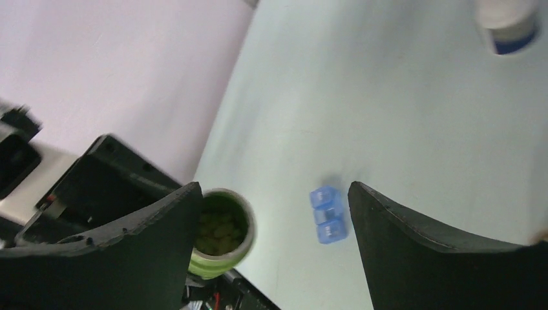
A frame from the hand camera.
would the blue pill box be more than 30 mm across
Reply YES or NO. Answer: YES
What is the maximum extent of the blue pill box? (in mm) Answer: 85 mm or so.
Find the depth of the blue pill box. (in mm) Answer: 434 mm.
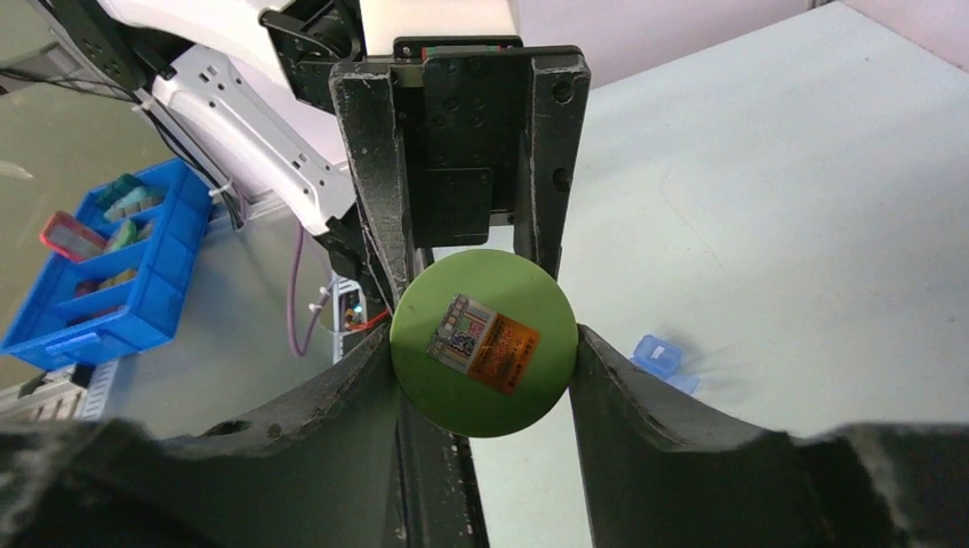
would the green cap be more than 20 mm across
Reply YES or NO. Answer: YES
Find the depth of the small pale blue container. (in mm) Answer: 466 mm.
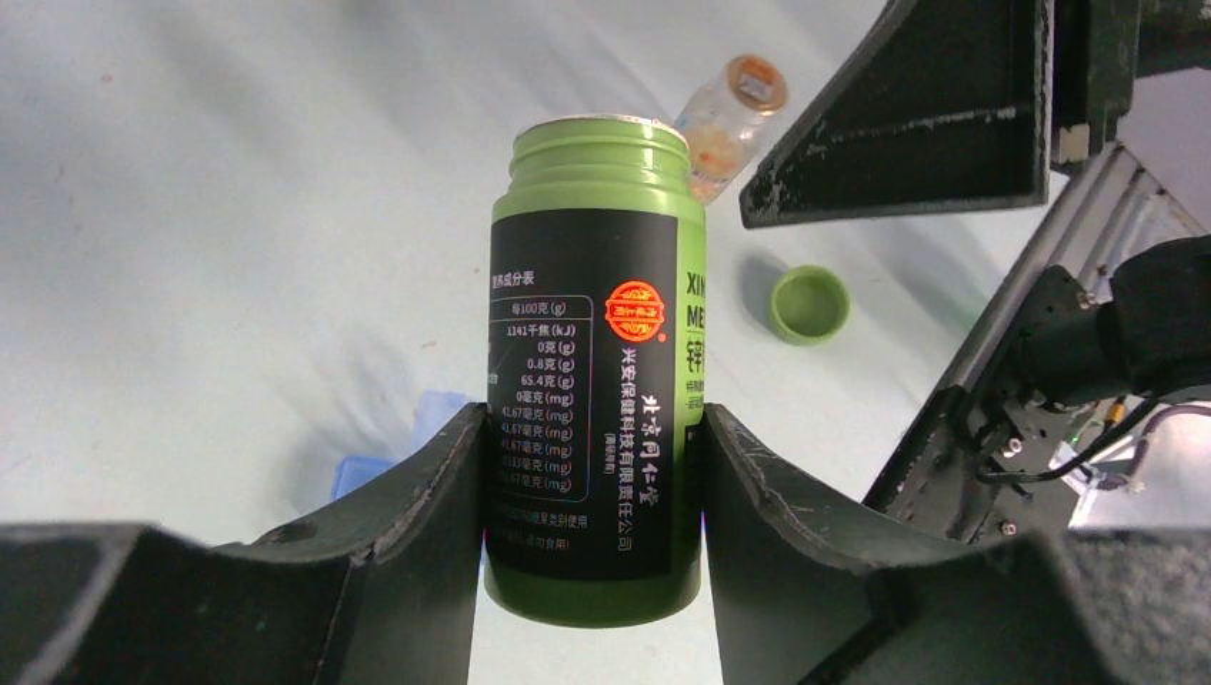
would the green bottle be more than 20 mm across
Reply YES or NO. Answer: YES
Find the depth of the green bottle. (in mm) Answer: 119 mm.
